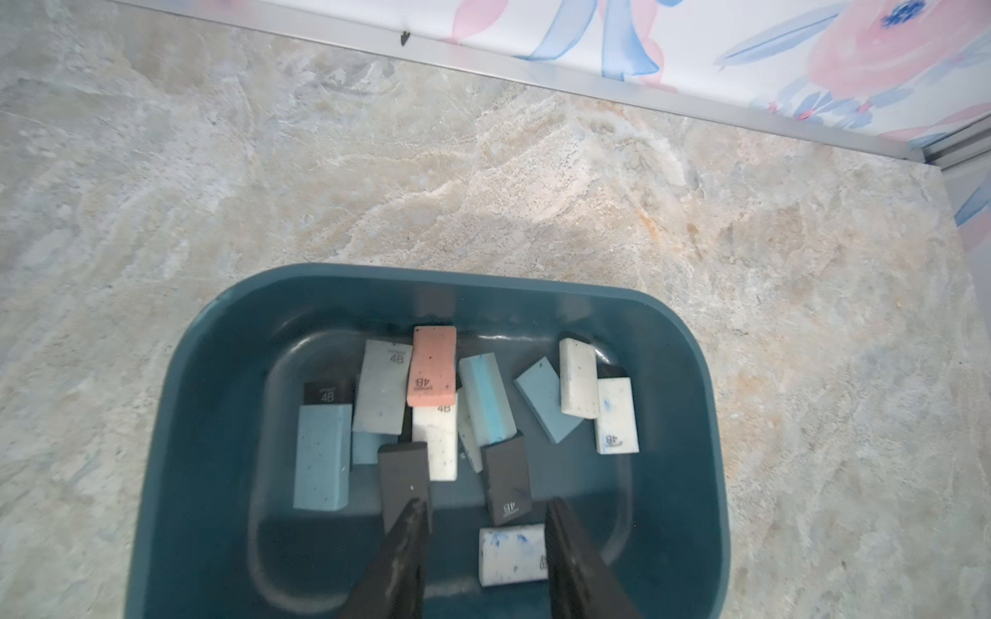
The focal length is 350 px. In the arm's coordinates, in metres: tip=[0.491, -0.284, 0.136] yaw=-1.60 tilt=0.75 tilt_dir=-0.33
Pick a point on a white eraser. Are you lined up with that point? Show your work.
White eraser: at (510, 555)
Where the gripper would land if lowered vertically: (442, 458)
Gap right in the picture ≈ 0.040 m
Gap up in the picture ≈ -0.050 m
Picture right, in the arm's axes = (cos(yaw), sin(yaw)) = (cos(-1.60), sin(-1.60)) = (-0.029, -1.000)
Picture up, in the arm's axes = (-sin(yaw), cos(yaw)) = (1.000, -0.029)
Move = gap right × picture right + gap up × picture up = 0.040 × (-0.029, -1.000) + (-0.050) × (1.000, -0.029) = (-0.051, -0.039) m
Goal = tip + move = (0.491, -0.284) + (-0.051, -0.039) = (0.440, -0.323) m
Length of the move = √((-0.051)² + (-0.039)²) = 0.064 m
Lined up (within 0.02 m)? 0.064 ≥ 0.02, so no
